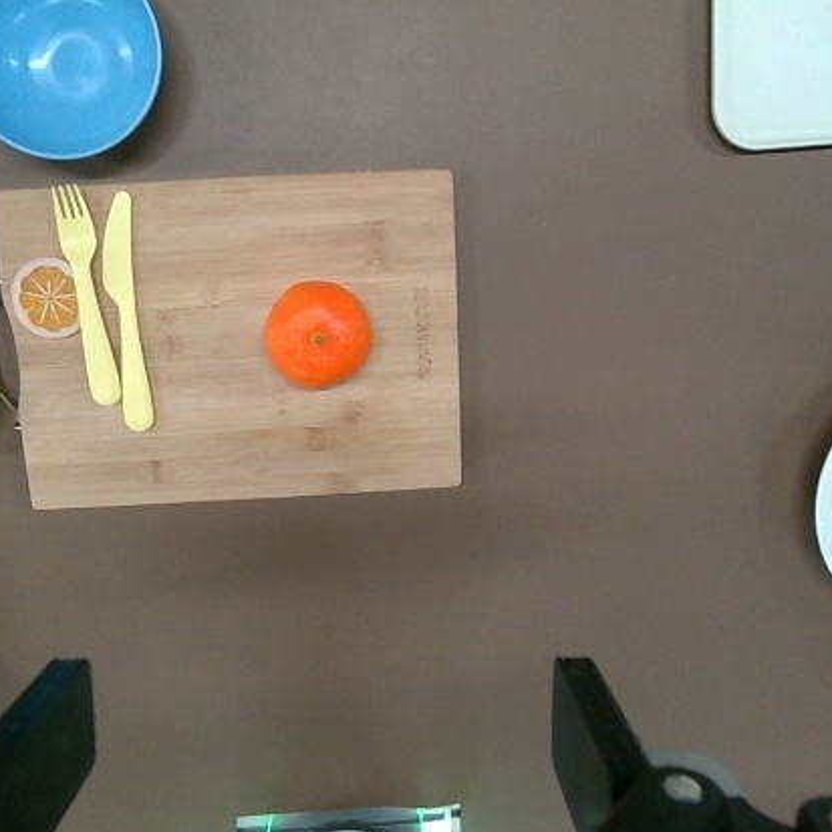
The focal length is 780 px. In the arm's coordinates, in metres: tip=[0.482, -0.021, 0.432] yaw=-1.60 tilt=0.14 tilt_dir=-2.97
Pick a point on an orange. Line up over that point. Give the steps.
Orange: pixel (319, 333)
Where the gripper would land: (343, 351)
Offset right in the picture: about -0.015 m
Offset up in the picture: about 0.014 m
Picture right, in the arm's axes = (cos(yaw), sin(yaw)) = (cos(-1.60), sin(-1.60)) = (-0.029, -1.000)
Picture up, in the arm's axes = (-sin(yaw), cos(yaw)) = (1.000, -0.029)
Move = offset right * picture right + offset up * picture up = -0.015 * (-0.029, -1.000) + 0.014 * (1.000, -0.029) = (0.014, 0.015) m
Target = tip + move = (0.482, -0.021) + (0.014, 0.015) = (0.496, -0.006) m
Distance to move = sqrt(0.014^2 + 0.015^2) = 0.021 m
Lined up already (within 0.02 m)? 0.021 >= 0.02, so no
